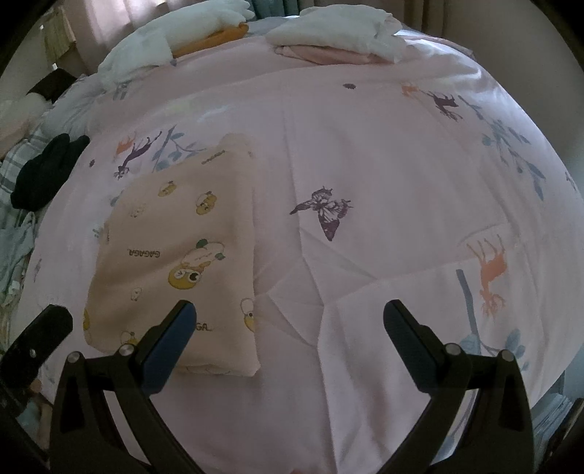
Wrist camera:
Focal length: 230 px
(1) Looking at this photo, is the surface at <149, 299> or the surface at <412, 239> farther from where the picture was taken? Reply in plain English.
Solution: That's the surface at <412, 239>.
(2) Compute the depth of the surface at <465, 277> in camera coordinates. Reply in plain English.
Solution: The depth is 0.157 meters.
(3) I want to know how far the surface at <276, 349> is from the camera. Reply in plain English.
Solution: Looks like 0.157 meters.
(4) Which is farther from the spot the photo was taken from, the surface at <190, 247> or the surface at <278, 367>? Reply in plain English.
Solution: Probably the surface at <190, 247>.
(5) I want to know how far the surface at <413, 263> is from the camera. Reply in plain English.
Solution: 0.176 meters or so.
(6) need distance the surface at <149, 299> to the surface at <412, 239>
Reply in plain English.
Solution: Approximately 0.242 meters.
